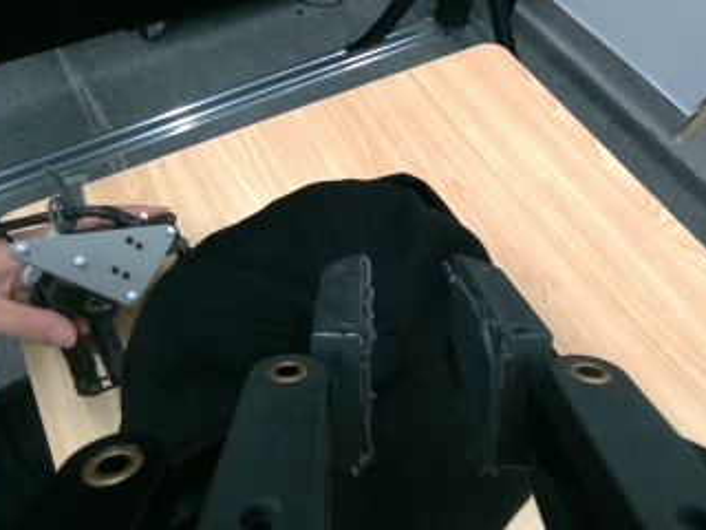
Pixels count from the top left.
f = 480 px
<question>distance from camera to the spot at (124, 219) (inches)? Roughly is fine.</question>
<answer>13 in</answer>
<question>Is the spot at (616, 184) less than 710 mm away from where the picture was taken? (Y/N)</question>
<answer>Y</answer>
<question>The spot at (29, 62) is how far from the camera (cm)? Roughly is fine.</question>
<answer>141 cm</answer>
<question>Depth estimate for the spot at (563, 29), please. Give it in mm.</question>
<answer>1550 mm</answer>
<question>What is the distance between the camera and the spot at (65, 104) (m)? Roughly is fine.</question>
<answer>1.34 m</answer>
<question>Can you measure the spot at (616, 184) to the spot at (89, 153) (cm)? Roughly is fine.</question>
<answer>124 cm</answer>
